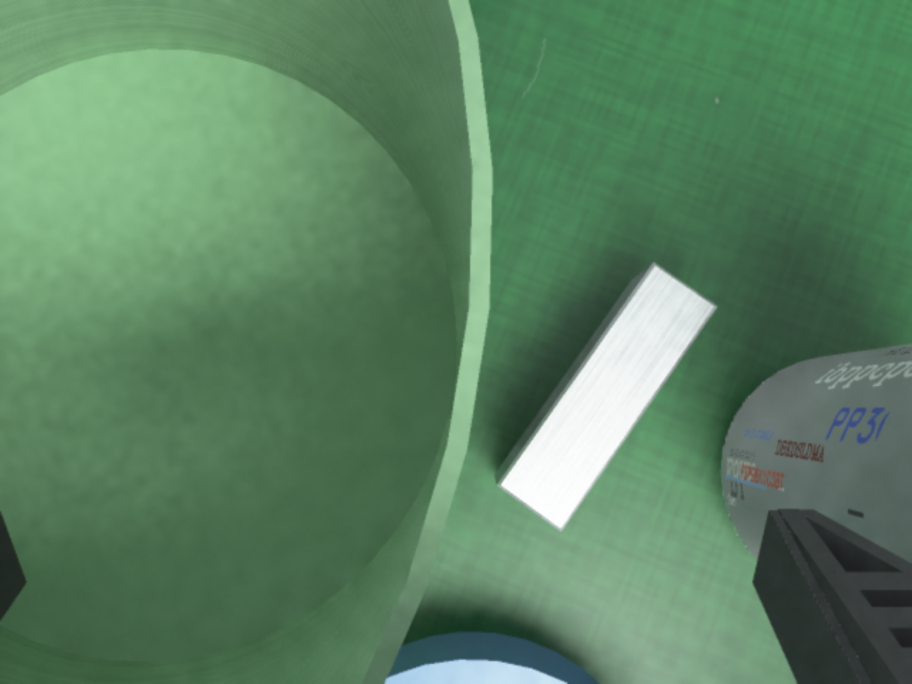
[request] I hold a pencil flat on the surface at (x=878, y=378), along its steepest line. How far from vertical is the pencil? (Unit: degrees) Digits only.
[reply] 0
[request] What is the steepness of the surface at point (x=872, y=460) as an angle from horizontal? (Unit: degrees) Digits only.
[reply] 90
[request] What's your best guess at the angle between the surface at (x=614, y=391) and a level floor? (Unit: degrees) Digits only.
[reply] 0
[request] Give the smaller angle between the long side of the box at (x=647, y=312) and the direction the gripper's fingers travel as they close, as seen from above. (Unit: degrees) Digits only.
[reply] 54
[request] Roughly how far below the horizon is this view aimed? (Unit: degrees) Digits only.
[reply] 85
